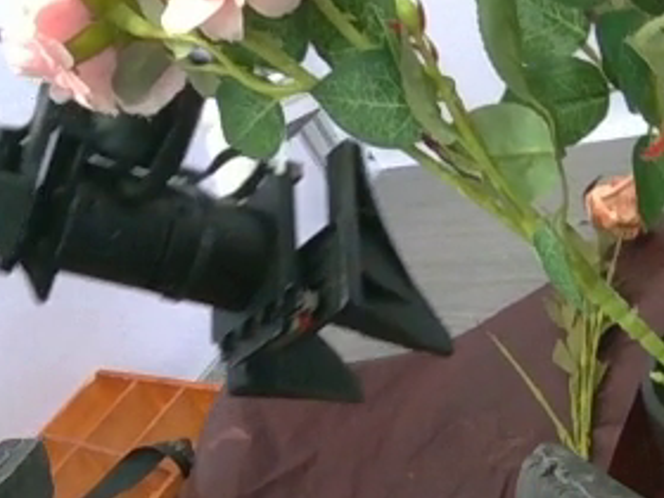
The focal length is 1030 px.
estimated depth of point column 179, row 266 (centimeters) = 49.1
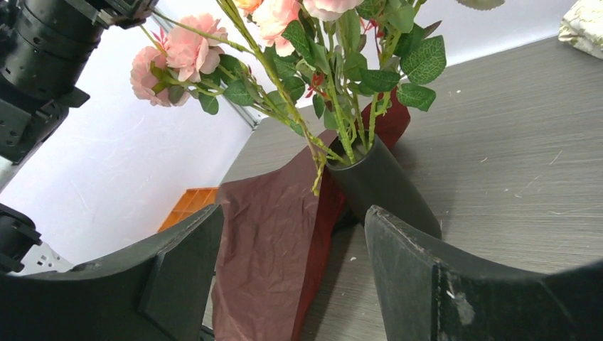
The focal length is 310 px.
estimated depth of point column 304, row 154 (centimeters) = 82.7
